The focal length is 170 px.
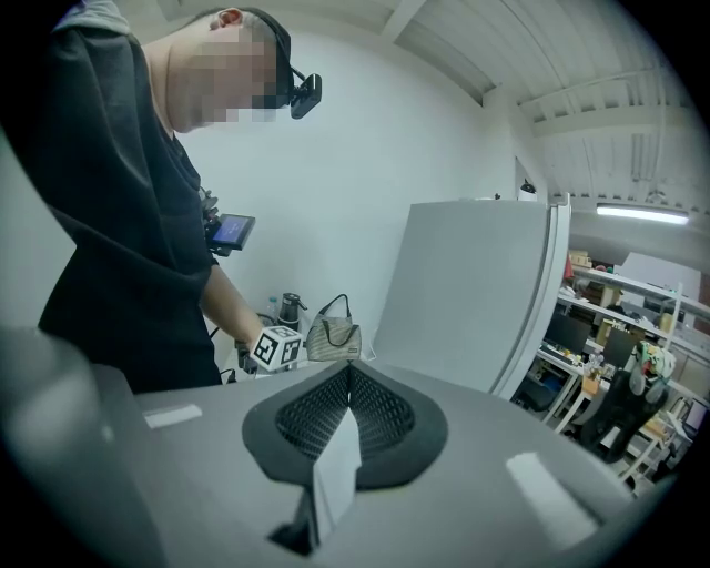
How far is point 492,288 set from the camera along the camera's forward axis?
378 mm

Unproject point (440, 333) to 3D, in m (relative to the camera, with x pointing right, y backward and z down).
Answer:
(0.286, -0.498, 0.179)

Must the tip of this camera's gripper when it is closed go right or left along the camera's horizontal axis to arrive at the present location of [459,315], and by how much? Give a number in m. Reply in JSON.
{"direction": "right", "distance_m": 0.327}

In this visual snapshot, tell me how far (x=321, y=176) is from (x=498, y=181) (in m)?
1.110

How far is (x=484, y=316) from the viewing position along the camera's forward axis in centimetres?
38.7

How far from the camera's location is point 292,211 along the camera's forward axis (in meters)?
0.667

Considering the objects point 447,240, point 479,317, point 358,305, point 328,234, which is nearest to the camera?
point 479,317

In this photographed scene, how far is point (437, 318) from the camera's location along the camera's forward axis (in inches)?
20.32

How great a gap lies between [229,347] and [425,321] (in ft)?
2.728

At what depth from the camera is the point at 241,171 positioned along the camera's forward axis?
0.562 meters

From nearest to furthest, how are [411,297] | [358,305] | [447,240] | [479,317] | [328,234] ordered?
[479,317] → [447,240] → [411,297] → [328,234] → [358,305]

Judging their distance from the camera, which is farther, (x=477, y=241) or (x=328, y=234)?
(x=328, y=234)

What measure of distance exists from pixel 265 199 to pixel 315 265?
0.361 metres

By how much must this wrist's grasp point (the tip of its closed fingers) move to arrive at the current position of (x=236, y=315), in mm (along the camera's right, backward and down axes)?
(-243, -209, 27)

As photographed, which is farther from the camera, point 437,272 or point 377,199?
point 377,199

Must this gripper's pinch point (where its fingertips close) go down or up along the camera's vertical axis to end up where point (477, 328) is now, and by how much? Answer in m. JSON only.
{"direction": "down", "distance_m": 0.088}

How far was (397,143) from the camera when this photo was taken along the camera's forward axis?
2.366 ft

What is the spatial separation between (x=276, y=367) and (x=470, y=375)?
50.6cm

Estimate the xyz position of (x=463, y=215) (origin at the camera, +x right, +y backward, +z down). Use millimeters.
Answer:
(353, -467, -202)

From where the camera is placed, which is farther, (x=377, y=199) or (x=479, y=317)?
(x=377, y=199)

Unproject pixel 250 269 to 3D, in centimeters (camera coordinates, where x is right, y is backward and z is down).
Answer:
(-44.8, -66.5, -4.1)

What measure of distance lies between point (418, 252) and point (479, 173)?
3.179 ft

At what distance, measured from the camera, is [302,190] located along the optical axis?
0.659 meters

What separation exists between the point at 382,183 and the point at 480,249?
21.88 inches

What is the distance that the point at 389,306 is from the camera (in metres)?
0.720

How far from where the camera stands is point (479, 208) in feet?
1.372

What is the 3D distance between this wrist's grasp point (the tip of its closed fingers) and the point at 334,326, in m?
0.623
